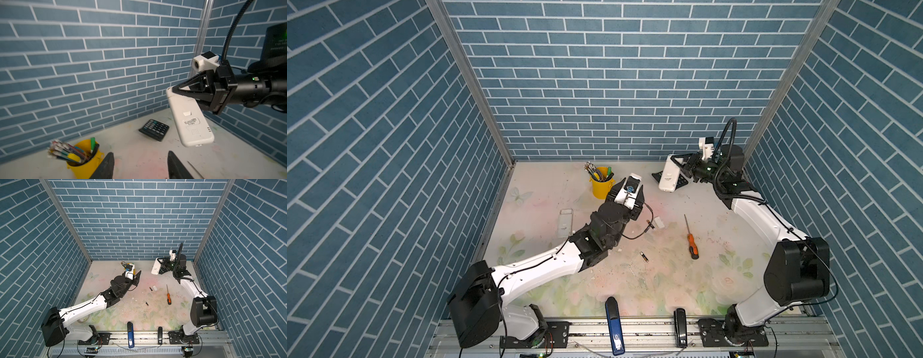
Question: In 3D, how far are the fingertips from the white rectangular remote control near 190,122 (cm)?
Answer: Approximately 14.0 centimeters.

